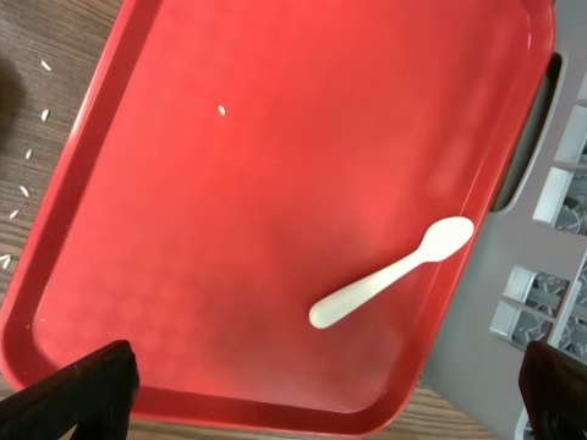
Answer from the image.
Query: Could you check which is nearer to the camera, point (351, 346) or point (140, 59)?
Result: Comparing how far point (351, 346) and point (140, 59) are from the camera, the nearer is point (140, 59).
Query: How far back from the lens is point (31, 322)?
Result: Point (31, 322) is at a depth of 9.4 inches.
Query: Does point (422, 333) lie farther from the camera than point (321, 92)?
Result: Yes.
Query: How far off is point (470, 227) from point (31, 322)?
Result: In the real scene, point (31, 322) and point (470, 227) are separated by 12.4 inches, point to point.
Query: What is the distance between the camera and point (470, 227)?
Result: The distance from the camera to point (470, 227) comes out to 12.7 inches.
Query: Estimate the camera's range to point (517, 246).
Result: The z-distance from the camera to point (517, 246) is 11.8 inches.
